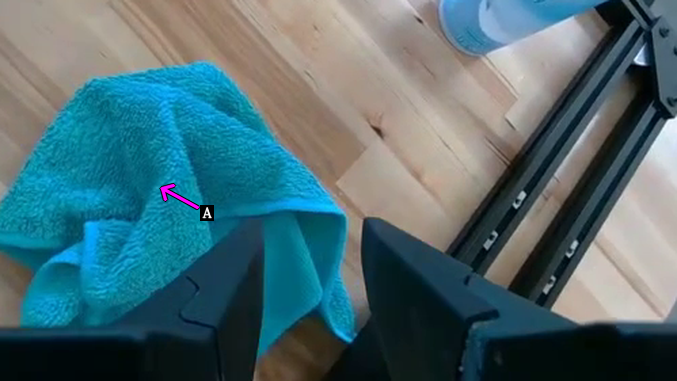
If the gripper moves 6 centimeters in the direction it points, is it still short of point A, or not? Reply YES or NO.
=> YES
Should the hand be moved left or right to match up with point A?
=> Looks like left.
